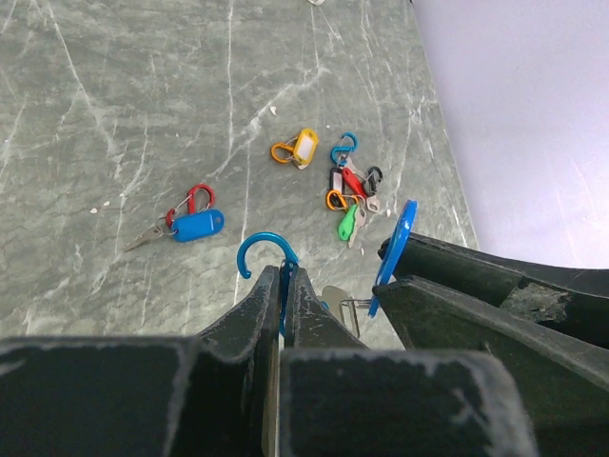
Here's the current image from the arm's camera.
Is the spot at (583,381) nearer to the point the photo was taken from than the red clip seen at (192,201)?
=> yes
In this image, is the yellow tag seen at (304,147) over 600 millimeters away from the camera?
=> no
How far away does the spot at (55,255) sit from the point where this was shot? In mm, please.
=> about 258 millimeters
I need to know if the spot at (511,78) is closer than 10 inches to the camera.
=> no
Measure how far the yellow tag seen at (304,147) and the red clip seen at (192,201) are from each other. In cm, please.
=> about 14.1 centimeters
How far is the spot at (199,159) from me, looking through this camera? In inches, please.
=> about 13.3 inches
